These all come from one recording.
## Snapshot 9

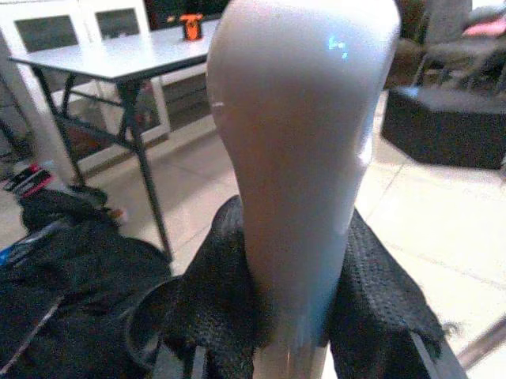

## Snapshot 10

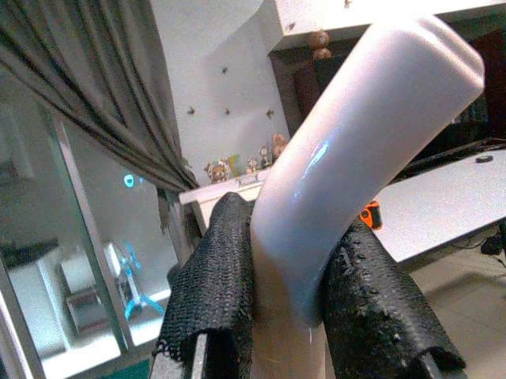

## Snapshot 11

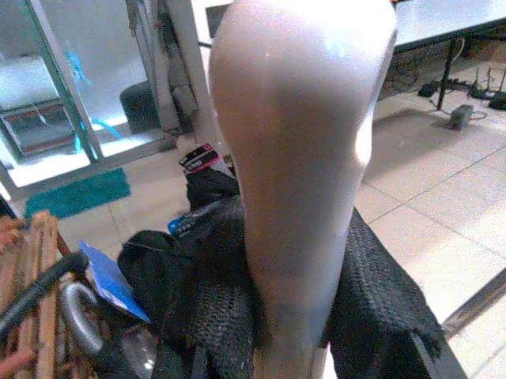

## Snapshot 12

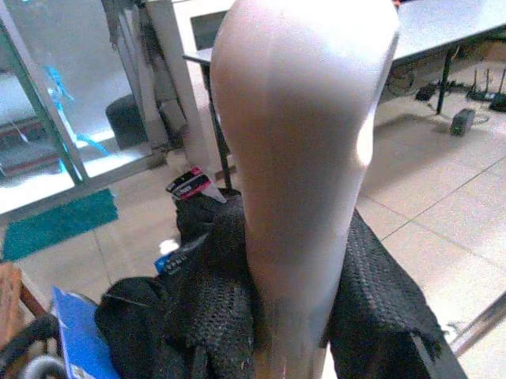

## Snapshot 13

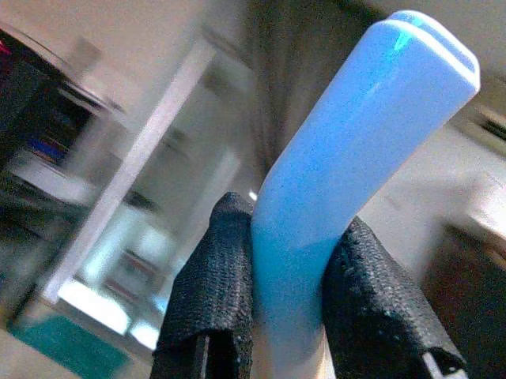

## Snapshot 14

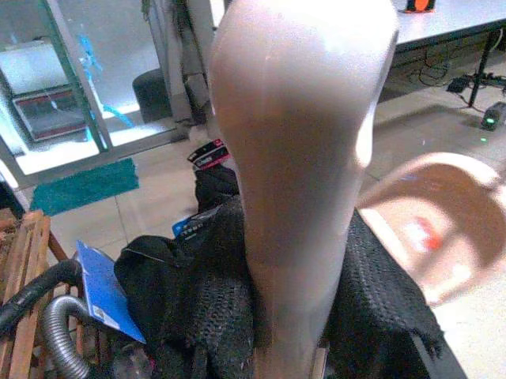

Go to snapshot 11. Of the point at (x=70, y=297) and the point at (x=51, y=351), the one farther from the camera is the point at (x=70, y=297).
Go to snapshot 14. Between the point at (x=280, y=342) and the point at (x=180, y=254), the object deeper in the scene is the point at (x=180, y=254).
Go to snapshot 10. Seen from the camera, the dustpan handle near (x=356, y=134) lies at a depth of 0.063 m.
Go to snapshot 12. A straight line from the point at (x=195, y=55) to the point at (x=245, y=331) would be 1.087 m long.
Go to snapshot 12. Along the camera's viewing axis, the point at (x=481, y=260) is 0.983 m out.
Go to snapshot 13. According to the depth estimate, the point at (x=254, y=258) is 0.076 m from the camera.
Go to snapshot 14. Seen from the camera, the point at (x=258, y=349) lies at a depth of 0.071 m.
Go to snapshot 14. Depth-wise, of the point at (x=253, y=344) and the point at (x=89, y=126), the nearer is the point at (x=253, y=344).
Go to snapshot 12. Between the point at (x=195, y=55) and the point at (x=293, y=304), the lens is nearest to the point at (x=293, y=304).
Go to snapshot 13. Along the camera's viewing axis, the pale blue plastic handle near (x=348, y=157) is 0.065 m out.
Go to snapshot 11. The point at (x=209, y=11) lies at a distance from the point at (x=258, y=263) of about 1.478 m.
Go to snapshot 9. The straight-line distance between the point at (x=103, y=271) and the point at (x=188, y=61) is 0.604 m.
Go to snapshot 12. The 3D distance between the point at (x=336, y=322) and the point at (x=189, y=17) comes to 1.331 m.
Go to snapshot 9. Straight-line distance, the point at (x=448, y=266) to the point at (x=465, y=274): 0.051 m.
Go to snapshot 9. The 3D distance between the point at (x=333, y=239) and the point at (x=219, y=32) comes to 0.047 m.
